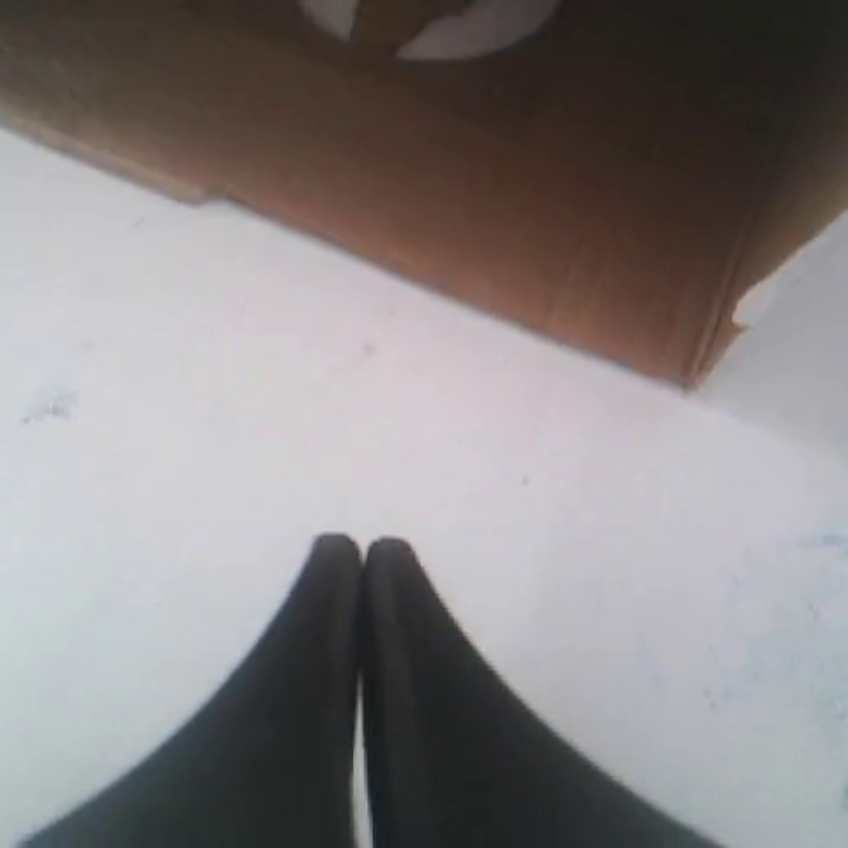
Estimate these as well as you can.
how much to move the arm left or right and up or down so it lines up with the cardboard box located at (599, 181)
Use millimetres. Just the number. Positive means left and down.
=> -55, -45
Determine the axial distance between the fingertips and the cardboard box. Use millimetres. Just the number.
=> 111
